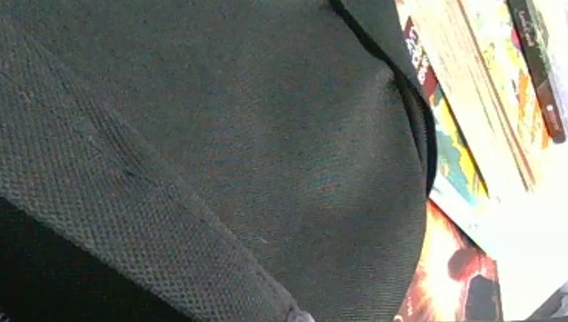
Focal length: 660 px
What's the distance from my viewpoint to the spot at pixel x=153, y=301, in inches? About 5 in.
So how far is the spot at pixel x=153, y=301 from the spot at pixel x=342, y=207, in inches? About 5 in.
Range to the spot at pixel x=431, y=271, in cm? About 49 cm.
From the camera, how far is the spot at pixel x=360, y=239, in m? About 0.24 m.
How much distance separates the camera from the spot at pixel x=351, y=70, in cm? About 28 cm.
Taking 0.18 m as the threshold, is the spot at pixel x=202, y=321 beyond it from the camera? No.
